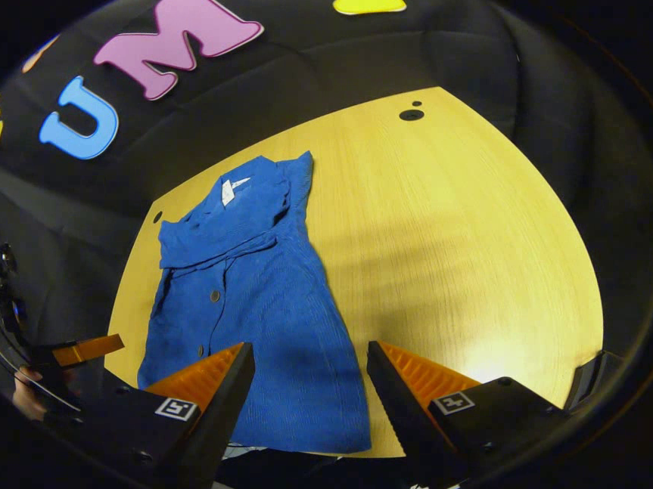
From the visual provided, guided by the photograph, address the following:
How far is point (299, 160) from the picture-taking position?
434mm

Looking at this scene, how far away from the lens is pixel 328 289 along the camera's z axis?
0.284 m

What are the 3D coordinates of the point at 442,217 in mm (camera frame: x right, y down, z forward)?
(153, -40, 292)

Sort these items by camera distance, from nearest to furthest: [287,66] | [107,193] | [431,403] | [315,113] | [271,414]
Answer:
[431,403] < [271,414] < [287,66] < [315,113] < [107,193]

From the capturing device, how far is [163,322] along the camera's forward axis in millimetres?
394

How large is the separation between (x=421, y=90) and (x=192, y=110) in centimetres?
58.5

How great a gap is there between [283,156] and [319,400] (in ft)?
1.752

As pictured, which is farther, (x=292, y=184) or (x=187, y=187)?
(x=187, y=187)

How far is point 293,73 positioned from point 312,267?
1.582ft

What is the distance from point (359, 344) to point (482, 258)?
18.0cm

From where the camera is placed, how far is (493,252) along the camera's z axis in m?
0.239

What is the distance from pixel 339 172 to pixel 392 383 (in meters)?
0.389

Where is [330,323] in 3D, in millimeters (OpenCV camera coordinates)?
(6, 102, 263)

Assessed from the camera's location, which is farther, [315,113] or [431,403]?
[315,113]

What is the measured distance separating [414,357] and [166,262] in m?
0.530

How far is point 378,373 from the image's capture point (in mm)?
116

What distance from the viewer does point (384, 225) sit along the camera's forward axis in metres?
0.320

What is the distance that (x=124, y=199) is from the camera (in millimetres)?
717

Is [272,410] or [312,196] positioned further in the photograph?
[312,196]

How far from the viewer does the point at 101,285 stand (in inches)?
29.85

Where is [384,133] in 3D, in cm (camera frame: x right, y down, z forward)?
(12.0, -25.0, 43.0)

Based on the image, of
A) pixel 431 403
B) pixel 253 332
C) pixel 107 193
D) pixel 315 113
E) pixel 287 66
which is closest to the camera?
pixel 431 403

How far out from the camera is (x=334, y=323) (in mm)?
262
